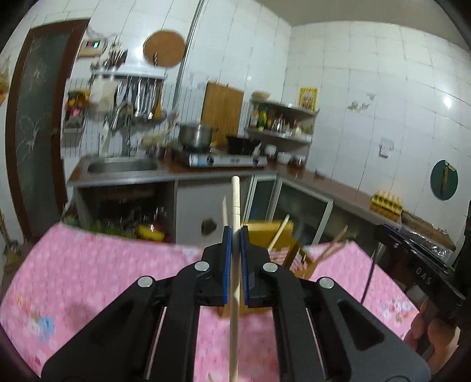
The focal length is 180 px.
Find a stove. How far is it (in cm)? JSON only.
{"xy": [216, 158], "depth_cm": 118.9}
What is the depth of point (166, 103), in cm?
128.0
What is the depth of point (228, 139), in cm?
146.8
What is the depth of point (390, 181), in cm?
122.1
